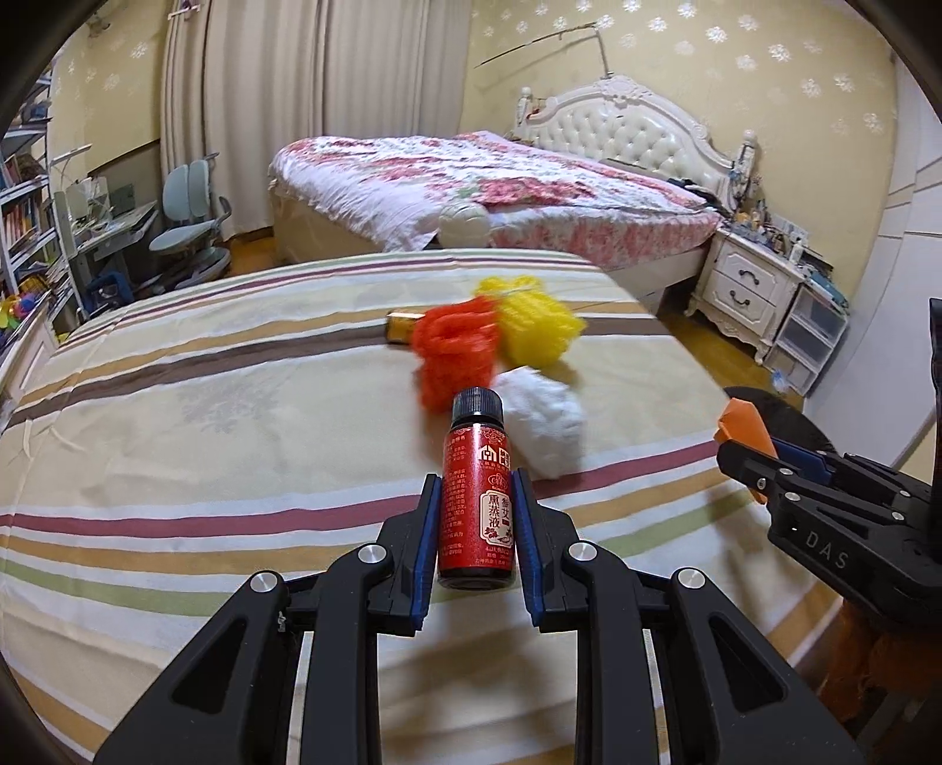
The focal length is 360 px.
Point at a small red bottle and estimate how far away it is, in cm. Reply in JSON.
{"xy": [476, 532], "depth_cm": 9.6}
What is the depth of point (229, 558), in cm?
12.5
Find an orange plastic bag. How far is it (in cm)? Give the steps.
Pixel: (456, 341)
Opposite edges: (423, 360), (496, 348)
Size in the image = sqrt((496 - 423)^2 + (360 - 348)^2) = 74 px
Actual size: about 3.5 cm
Depth = focal length * actual size / size in the image = 360 * 3.5 / 74 = 17.0 cm
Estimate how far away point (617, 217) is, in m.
0.88
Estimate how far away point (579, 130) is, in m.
2.01
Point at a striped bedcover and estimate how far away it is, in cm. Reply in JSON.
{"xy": [214, 434], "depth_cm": 17.6}
